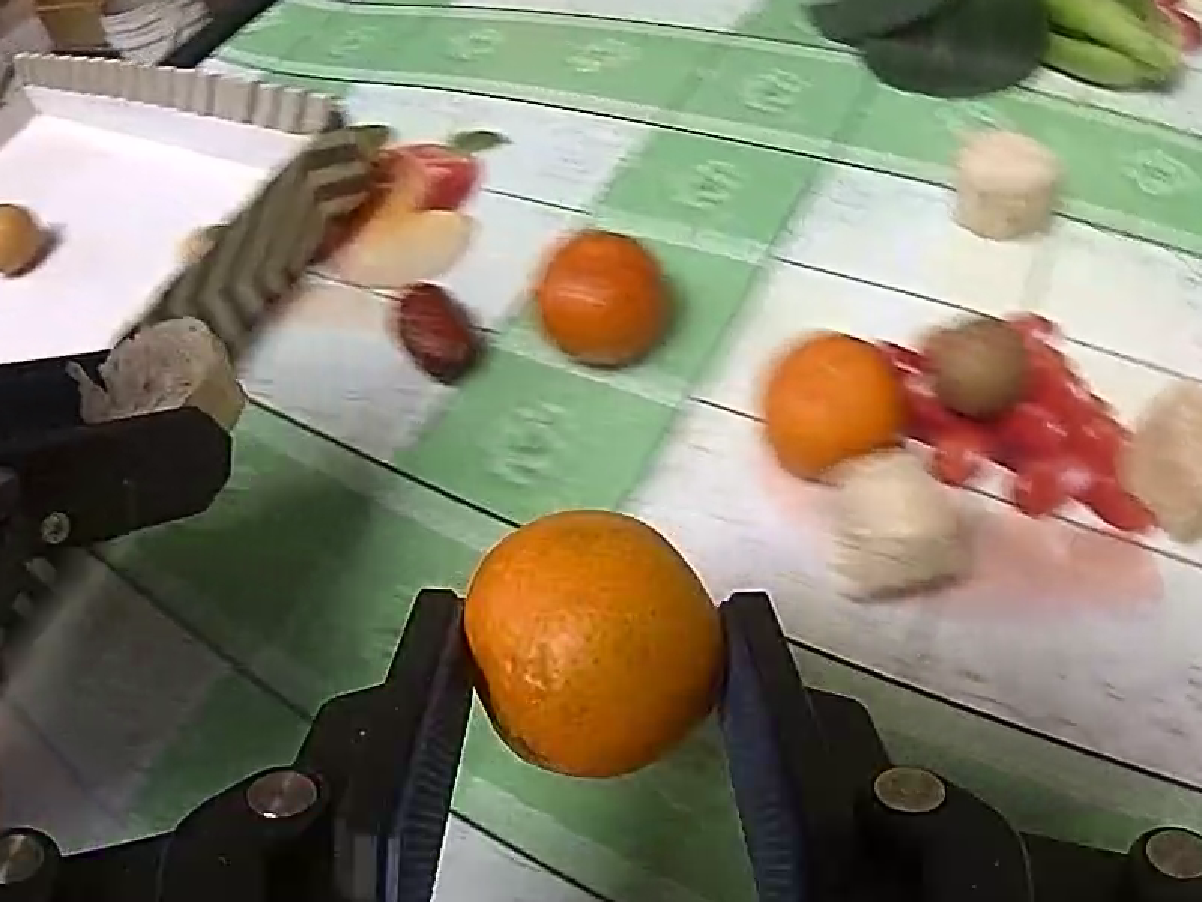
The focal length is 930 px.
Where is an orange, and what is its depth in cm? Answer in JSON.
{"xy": [591, 630], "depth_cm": 10.2}
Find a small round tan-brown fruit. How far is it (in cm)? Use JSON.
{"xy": [6, 236], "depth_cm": 28.3}
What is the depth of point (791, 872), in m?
0.07
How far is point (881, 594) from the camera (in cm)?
17.3
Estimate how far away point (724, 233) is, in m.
0.25
